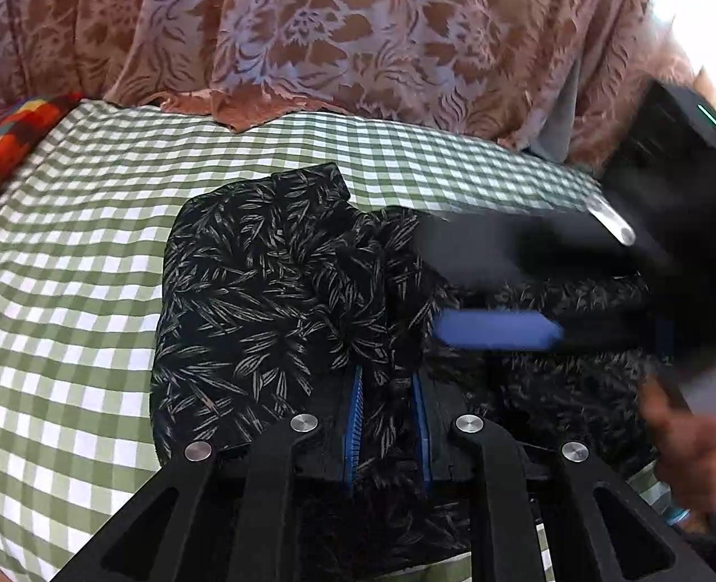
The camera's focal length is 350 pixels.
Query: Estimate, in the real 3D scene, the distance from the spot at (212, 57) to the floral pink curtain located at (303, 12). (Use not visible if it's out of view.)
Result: 143 mm
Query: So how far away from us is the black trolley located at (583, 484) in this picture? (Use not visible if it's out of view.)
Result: not visible
